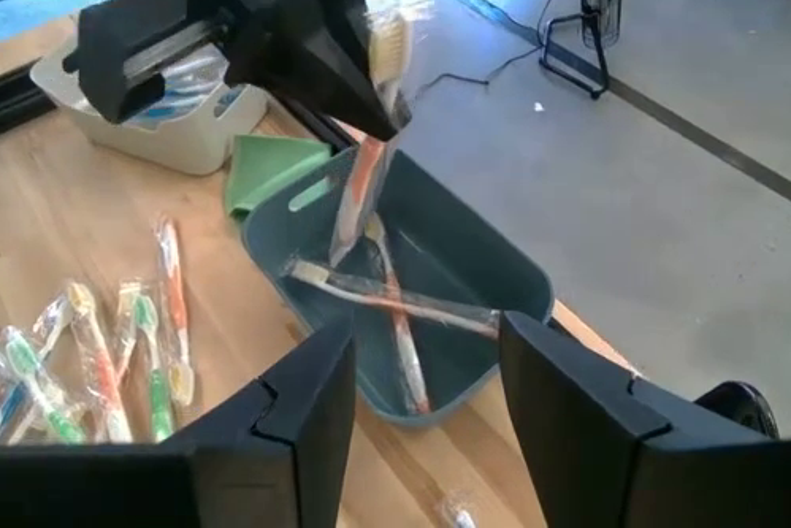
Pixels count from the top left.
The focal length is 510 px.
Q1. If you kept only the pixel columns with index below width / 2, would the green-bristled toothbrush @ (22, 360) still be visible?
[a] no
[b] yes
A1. b

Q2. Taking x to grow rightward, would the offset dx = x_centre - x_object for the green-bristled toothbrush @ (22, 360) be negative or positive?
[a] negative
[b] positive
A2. b

